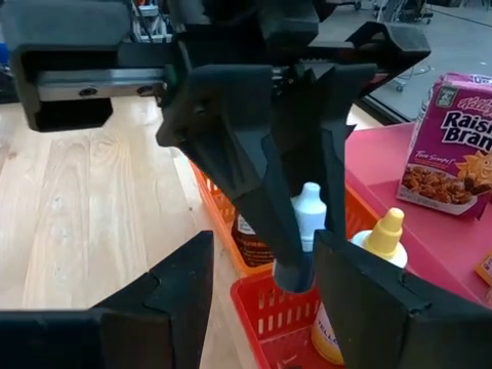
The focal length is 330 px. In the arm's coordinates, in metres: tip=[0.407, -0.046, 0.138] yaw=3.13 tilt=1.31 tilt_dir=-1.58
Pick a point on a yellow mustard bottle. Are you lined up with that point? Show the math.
Yellow mustard bottle: pixel (377, 240)
Going straight down, the gripper lands at: (253, 362)
Error right in the image ~ 0.060 m
Error up in the image ~ 0.035 m
Image right, in the arm's axes = (cos(yaw), sin(yaw)) = (cos(3.13), sin(3.13)) = (-1.000, 0.012)
Image up, in the arm's axes = (-sin(yaw), cos(yaw)) = (-0.012, -1.000)
Move = error right * image right + error up * image up = 0.060 * (-1.000, 0.012) + 0.035 * (-0.012, -1.000) = (-0.060, -0.034) m
Target = tip + move = (0.407, -0.046) + (-0.060, -0.034) = (0.347, -0.080) m
Distance to move = sqrt((-0.060)**2 + (-0.034)**2) = 0.069 m
Lined up (within 0.02 m)? 0.069 >= 0.02, so no
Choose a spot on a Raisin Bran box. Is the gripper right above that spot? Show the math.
Raisin Bran box: pixel (482, 111)
Going straight down, the gripper lands at: (253, 362)
Error right in the image ~ 0.189 m
Error up in the image ~ 0.170 m
Image right, in the arm's axes = (cos(yaw), sin(yaw)) = (cos(3.13), sin(3.13)) = (-1.000, 0.012)
Image up, in the arm's axes = (-sin(yaw), cos(yaw)) = (-0.012, -1.000)
Move = error right * image right + error up * image up = 0.189 * (-1.000, 0.012) + 0.170 * (-0.012, -1.000) = (-0.191, -0.168) m
Target = tip + move = (0.407, -0.046) + (-0.191, -0.168) = (0.216, -0.214) m
Distance to move = sqrt((-0.191)**2 + (-0.168)**2) = 0.254 m
Lined up (within 0.02 m)? 0.254 >= 0.02, so no
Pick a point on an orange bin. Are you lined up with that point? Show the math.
Orange bin: pixel (362, 216)
Going straight down, the gripper lands at: (253, 362)
Error right in the image ~ 0.088 m
Error up in the image ~ 0.111 m
Image right, in the arm's axes = (cos(yaw), sin(yaw)) = (cos(3.13), sin(3.13)) = (-1.000, 0.012)
Image up, in the arm's axes = (-sin(yaw), cos(yaw)) = (-0.012, -1.000)
Move = error right * image right + error up * image up = 0.088 * (-1.000, 0.012) + 0.111 * (-0.012, -1.000) = (-0.089, -0.110) m
Target = tip + move = (0.407, -0.046) + (-0.089, -0.110) = (0.318, -0.156) m
Distance to move = sqrt((-0.089)**2 + (-0.110)**2) = 0.141 m
Lined up (within 0.02 m)? 0.141 >= 0.02, so no
